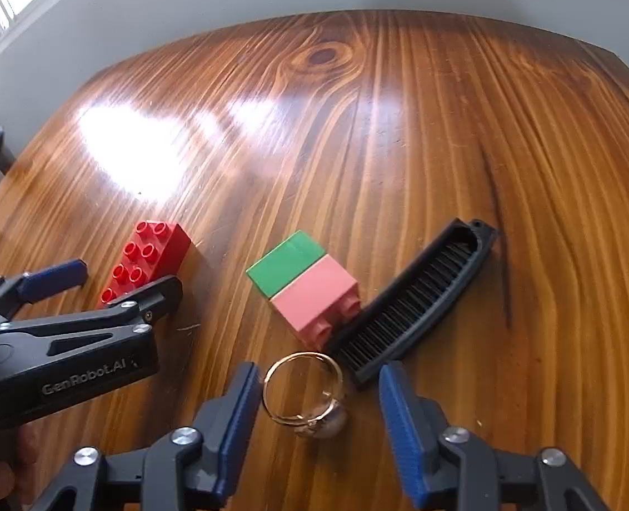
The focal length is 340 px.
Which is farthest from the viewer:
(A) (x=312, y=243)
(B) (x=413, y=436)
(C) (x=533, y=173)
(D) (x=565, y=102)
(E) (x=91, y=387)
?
(D) (x=565, y=102)

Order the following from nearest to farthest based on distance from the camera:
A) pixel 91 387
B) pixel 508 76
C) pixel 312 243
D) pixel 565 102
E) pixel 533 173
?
pixel 91 387, pixel 312 243, pixel 533 173, pixel 565 102, pixel 508 76

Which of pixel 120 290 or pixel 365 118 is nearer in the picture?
pixel 120 290

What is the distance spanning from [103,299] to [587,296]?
0.850 feet

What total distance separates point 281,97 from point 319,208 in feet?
0.47

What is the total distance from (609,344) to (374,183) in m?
0.17

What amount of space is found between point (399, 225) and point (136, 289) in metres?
0.15

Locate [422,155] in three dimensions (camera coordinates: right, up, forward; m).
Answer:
(0.070, 0.067, 0.212)

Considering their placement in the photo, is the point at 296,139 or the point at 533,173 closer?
the point at 533,173

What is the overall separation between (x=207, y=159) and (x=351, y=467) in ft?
0.75

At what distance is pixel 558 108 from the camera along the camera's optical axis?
0.23 meters

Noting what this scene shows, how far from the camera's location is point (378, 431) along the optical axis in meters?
0.13

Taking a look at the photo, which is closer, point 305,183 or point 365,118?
point 305,183

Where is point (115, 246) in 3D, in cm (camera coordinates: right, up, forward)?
(-14.5, 0.9, 22.0)

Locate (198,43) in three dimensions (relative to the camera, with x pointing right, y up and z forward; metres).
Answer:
(-0.184, 0.342, 0.447)

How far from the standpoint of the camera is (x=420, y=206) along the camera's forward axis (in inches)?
7.43

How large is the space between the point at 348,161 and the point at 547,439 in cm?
19.6

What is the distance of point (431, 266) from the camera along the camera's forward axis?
153mm

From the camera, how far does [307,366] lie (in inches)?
5.92

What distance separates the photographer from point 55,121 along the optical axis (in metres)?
0.45

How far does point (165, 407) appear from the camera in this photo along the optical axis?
0.15m

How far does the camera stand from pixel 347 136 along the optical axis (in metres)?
0.23

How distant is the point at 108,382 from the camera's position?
0.11 m
